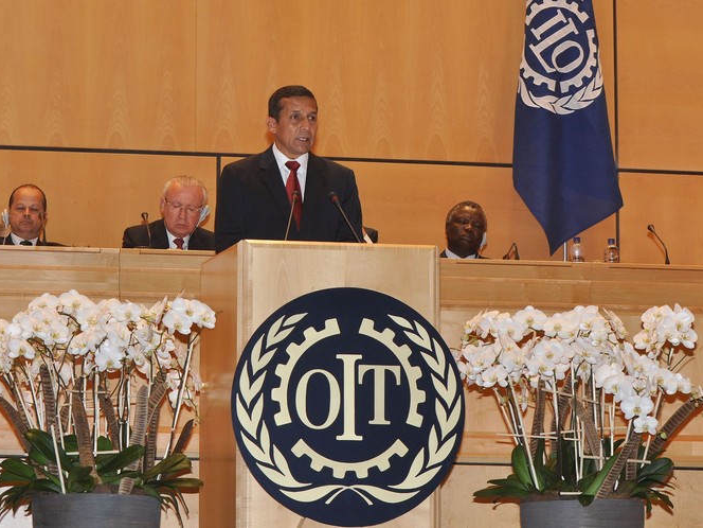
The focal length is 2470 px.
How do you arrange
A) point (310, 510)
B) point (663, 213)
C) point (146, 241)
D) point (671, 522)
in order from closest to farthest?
point (310, 510) < point (671, 522) < point (146, 241) < point (663, 213)

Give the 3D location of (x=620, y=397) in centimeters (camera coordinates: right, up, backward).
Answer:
(67, -33, -619)

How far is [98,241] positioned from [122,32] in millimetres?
1220

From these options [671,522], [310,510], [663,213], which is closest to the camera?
[310,510]

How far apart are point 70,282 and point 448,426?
438 cm

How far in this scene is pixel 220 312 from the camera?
632cm

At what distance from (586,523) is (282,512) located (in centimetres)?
96

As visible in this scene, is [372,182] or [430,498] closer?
[430,498]

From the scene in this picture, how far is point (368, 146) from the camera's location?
14360mm

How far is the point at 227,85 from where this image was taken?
14.1 meters

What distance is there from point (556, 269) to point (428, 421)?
4814 mm

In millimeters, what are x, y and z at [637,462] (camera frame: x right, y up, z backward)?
(747, -517, -6443)

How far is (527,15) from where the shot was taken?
14.3 meters

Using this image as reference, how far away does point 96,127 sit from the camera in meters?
13.9

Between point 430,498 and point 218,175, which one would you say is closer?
point 430,498

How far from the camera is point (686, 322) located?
630cm

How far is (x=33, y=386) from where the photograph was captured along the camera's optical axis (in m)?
6.19

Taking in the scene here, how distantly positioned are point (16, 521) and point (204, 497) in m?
1.19

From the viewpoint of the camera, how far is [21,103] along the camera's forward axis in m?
13.8

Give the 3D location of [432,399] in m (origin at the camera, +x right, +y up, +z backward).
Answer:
(0.19, -0.32, -5.84)

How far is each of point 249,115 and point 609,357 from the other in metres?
7.93

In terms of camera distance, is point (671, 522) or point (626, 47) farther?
point (626, 47)

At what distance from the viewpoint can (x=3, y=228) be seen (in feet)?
41.1
